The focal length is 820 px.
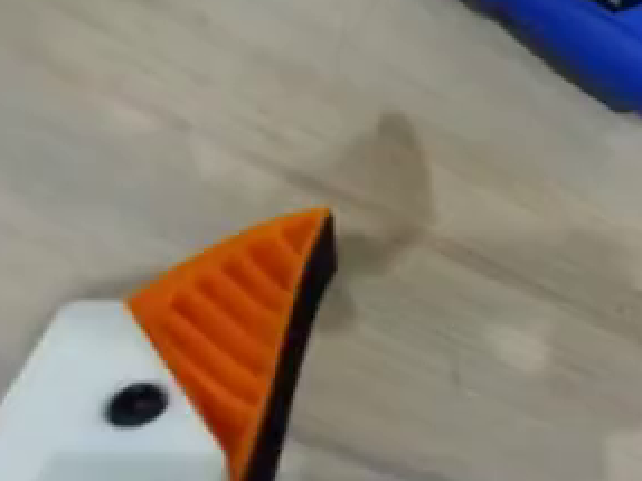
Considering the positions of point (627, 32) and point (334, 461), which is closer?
point (627, 32)

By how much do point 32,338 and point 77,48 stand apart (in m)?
0.111

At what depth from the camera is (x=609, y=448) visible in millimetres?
347

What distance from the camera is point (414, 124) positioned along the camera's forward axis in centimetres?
34.1

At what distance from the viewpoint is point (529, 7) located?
12.20 inches

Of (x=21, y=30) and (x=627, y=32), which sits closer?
(x=627, y=32)

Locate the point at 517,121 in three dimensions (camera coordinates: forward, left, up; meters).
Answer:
(0.344, -0.085, 0.051)

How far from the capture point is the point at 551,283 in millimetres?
345

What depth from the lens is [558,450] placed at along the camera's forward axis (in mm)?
346

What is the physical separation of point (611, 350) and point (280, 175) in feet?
0.528

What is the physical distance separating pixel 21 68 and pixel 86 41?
25 millimetres

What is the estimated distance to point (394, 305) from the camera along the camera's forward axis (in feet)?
1.120

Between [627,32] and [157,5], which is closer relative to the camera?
[627,32]

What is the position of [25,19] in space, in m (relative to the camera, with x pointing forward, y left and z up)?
(0.330, 0.109, 0.084)

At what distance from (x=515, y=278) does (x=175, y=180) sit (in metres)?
0.144

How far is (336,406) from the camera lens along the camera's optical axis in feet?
1.116

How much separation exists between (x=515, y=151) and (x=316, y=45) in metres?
0.095

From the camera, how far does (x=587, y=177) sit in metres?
0.346

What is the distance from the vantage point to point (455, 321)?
0.343 m

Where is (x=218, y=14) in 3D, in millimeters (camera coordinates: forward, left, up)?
(335, 40, 91)

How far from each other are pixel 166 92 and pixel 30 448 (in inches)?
8.84
